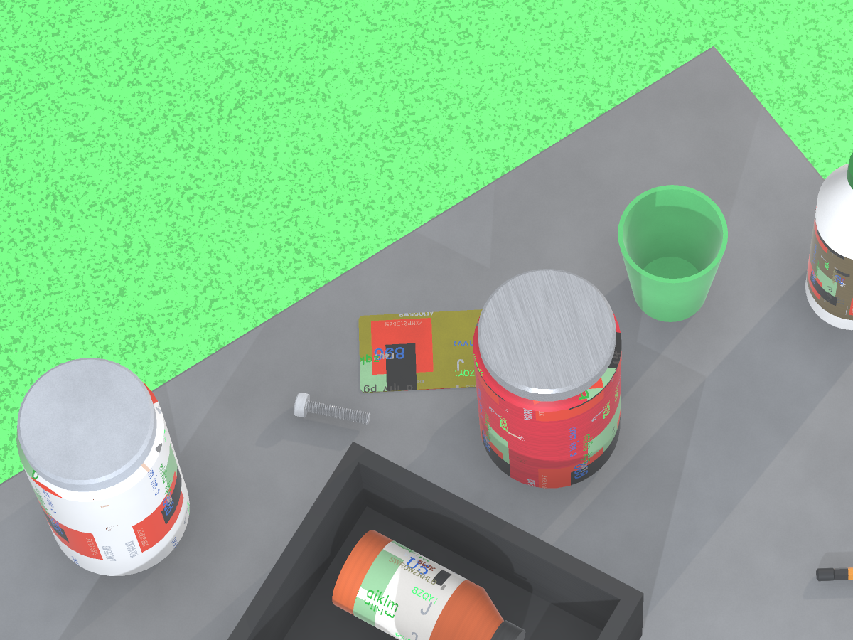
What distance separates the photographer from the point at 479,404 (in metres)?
1.87

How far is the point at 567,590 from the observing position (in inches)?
72.45

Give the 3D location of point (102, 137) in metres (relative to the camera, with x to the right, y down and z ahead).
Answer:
(-0.321, -0.180, 3.025)

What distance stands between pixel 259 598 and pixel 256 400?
178 mm

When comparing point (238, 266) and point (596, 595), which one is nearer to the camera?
point (596, 595)

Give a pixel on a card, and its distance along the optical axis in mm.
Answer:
[417,350], 1958 mm

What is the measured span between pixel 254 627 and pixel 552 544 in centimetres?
20.6

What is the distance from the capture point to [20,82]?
3056mm

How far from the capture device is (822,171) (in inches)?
116.90

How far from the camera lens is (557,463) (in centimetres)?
187.1

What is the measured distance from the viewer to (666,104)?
2.03m

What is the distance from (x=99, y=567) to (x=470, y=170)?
1.17 metres

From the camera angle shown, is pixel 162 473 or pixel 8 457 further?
pixel 8 457

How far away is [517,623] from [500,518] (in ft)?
0.27

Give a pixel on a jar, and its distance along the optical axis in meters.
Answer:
(102,466), 1.772 meters

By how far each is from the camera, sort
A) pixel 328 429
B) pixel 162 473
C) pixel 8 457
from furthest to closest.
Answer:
pixel 8 457, pixel 328 429, pixel 162 473

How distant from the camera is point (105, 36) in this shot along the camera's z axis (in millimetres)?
3074

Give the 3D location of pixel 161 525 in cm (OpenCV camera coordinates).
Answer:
(-16.2, 12.5, 186.1)

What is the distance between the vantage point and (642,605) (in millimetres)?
1818
